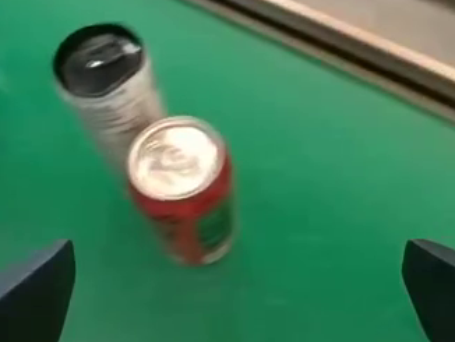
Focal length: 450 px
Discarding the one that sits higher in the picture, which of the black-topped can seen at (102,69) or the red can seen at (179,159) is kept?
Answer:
The red can.
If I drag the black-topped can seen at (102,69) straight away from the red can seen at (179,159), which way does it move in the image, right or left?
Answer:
Left.
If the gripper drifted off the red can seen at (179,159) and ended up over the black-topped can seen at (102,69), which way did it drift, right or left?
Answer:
Left.
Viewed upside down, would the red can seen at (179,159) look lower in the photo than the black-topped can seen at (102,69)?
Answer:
No.
